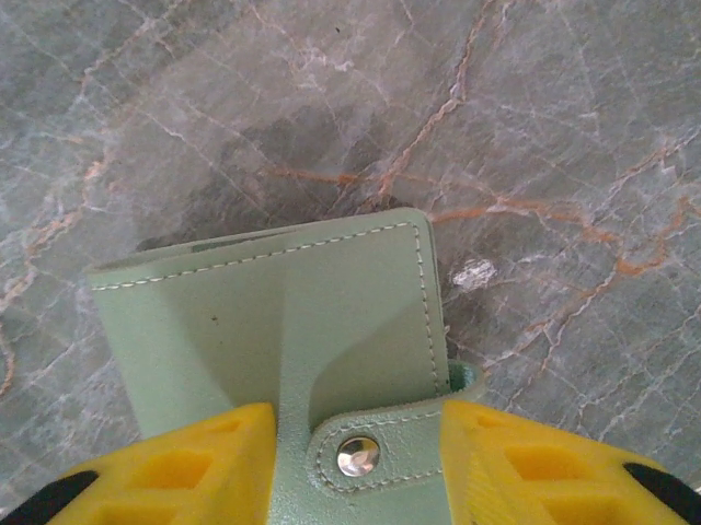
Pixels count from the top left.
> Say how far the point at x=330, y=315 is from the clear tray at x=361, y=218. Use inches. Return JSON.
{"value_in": null}
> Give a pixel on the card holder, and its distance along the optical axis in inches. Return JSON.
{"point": [274, 317], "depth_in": 3.5}
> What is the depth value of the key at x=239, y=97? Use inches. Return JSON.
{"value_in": null}
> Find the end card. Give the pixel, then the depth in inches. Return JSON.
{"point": null, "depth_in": null}
